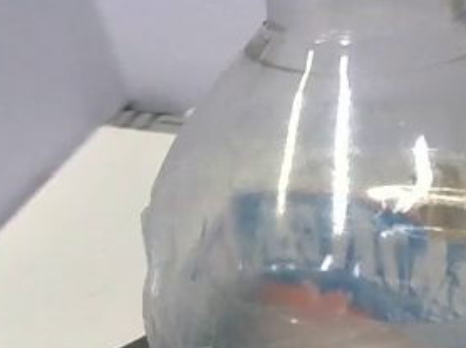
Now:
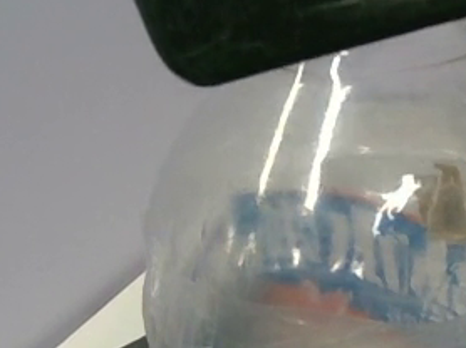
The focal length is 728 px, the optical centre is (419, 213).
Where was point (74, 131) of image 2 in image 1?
out of view
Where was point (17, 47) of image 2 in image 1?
out of view
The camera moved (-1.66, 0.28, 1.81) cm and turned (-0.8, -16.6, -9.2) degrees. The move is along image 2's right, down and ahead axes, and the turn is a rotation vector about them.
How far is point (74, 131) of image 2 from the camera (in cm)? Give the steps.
Match in image 1: out of view, so can't triangulate
Depth by eye ~ 70.2 cm
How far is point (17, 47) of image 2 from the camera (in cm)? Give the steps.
Match in image 1: out of view, so can't triangulate
Depth by eye ~ 63.2 cm
